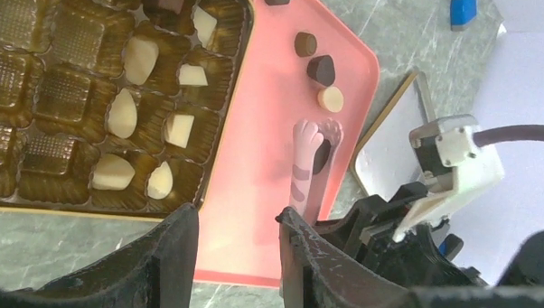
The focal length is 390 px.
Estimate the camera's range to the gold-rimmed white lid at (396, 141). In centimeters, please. Looks like 58.9 centimeters.
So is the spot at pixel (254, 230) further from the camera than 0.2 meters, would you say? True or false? True.
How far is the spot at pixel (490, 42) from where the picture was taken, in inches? 29.1 inches or so.
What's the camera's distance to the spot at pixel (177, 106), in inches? Approximately 11.9 inches.
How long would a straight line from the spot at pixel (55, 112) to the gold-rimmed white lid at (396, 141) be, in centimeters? Straight line: 46.7 centimeters.
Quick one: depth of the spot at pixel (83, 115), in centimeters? The camera is 27.2 centimeters from the spot at pixel (83, 115).
